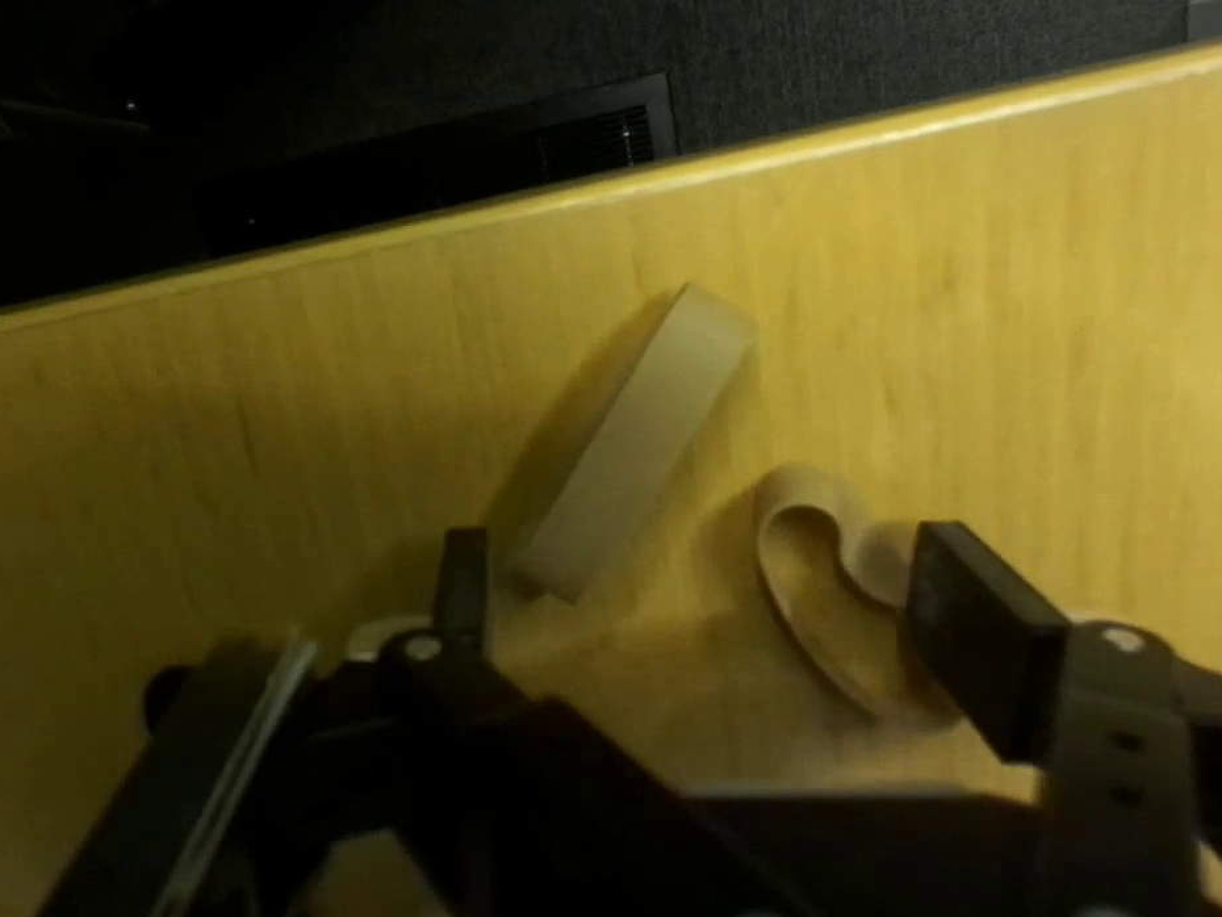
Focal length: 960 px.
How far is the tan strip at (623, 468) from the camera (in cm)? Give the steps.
True size ~ 5.5 cm
Opposite edges: (548, 591), (726, 304)
Size in pixels = sqrt((726 - 548)**2 + (591 - 304)**2) = 338 px
Depth = focal length * true size / size in pixels = 960 * 5.5 / 338 = 15.6 cm
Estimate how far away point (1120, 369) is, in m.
0.160
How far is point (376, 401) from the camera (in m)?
0.166
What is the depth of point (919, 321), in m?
0.158
